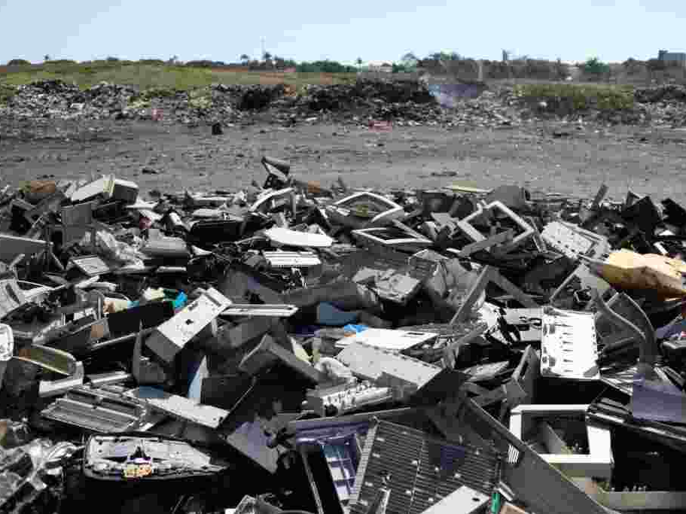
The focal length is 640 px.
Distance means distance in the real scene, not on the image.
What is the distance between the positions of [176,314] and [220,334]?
1.01 ft

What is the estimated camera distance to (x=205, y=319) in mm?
3999

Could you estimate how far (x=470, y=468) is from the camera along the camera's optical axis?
2984mm

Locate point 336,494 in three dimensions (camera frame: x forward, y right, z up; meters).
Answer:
(3.01, -0.03, -1.11)

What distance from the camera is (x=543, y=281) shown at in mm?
5633

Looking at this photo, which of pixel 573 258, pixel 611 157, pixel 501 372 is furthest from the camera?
pixel 611 157

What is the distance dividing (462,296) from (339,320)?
0.97 metres

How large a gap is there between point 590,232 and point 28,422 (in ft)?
17.0

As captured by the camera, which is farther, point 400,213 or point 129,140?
point 129,140

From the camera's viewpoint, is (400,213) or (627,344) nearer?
(627,344)

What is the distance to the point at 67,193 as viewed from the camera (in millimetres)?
7300

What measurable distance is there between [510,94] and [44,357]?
24.6 metres

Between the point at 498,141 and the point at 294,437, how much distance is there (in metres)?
16.3

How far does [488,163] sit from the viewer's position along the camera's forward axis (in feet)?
48.0

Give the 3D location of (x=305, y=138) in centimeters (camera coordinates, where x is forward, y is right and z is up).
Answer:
(1898, -111, 351)

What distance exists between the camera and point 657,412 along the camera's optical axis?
324 centimetres

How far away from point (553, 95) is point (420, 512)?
83.0ft

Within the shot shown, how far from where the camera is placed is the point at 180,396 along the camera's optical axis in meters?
3.81

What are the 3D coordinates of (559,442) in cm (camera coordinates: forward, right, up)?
(333, 113, -97)

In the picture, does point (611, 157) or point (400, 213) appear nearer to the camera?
point (400, 213)

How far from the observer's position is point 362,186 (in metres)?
11.8

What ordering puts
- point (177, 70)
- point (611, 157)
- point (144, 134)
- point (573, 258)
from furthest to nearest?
point (177, 70), point (144, 134), point (611, 157), point (573, 258)

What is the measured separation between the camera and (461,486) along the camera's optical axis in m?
2.90
